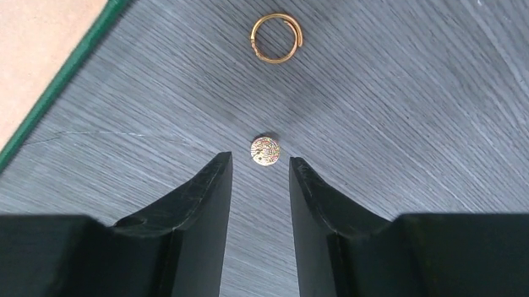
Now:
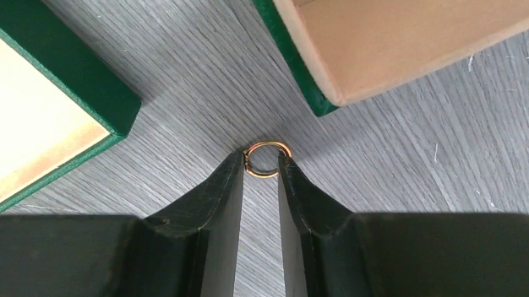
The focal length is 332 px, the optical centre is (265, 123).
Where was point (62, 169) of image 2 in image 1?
[74, 55]
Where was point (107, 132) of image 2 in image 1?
[106, 0]
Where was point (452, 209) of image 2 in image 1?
[513, 70]
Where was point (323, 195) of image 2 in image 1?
on the gripper
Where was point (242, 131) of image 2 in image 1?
[251, 1]
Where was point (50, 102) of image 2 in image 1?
[56, 0]
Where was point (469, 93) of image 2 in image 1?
out of view
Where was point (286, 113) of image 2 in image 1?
out of view
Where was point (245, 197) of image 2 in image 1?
[272, 88]
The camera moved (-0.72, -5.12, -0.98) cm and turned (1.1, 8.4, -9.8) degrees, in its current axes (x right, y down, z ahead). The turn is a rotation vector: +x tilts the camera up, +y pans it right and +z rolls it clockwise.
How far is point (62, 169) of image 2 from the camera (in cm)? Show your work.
In image 1: (74, 55)
Lens distortion: small
With the camera's turn undone = (74, 55) rotated by (-1.1, -8.4, 9.8) degrees = (20, 16)
Shift in y = 16 - 169 = -153 px
Pixels from centre = 16 - 123 = -107 px
Depth = (focal length · move down - pixels from centre · move ahead) / shift = (332 · (-5.12) - (-107) · (-0.98)) / (-153) = (-1699.84 - 104.86) / (-153) = -1804.7 / (-153) = 11.8 cm
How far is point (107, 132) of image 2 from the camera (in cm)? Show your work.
In image 1: (106, 0)
Lens distortion: small
With the camera's turn undone = (106, 0) rotated by (-1.1, -8.4, 9.8) degrees = (69, -34)
Shift in y = -34 - 132 = -166 px
Pixels from centre = -34 - 123 = -157 px
Depth = (focal length · move down - pixels from centre · move ahead) / shift = (332 · (-5.12) - (-157) · (-0.98)) / (-166) = (-1699.84 - 153.86) / (-166) = -1853.7 / (-166) = 11.2 cm
